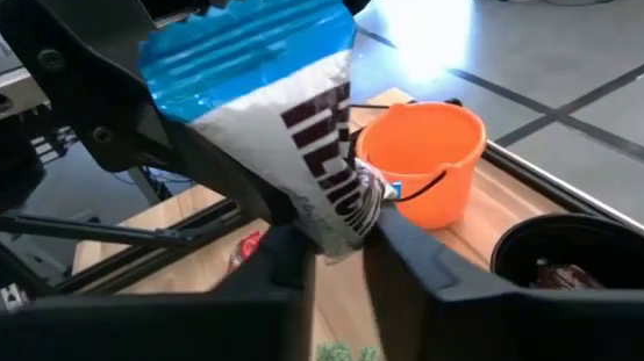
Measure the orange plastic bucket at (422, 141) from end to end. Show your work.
Physical span ~ 17.4 cm
Opposite edges: (394, 104), (468, 203)
Span in pixels = sqrt((468 - 394)**2 + (203 - 104)**2) = 124 px
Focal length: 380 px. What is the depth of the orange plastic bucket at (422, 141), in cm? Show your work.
Depth = focal length * physical span / span in pixels = 380 * 17.4 / 124 = 53.3 cm
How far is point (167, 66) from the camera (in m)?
0.053
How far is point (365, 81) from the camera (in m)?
2.803
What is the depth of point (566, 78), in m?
2.131
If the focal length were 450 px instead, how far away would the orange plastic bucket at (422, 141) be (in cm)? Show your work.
Depth = focal length * physical span / span in pixels = 450 * 17.4 / 124 = 63.1 cm
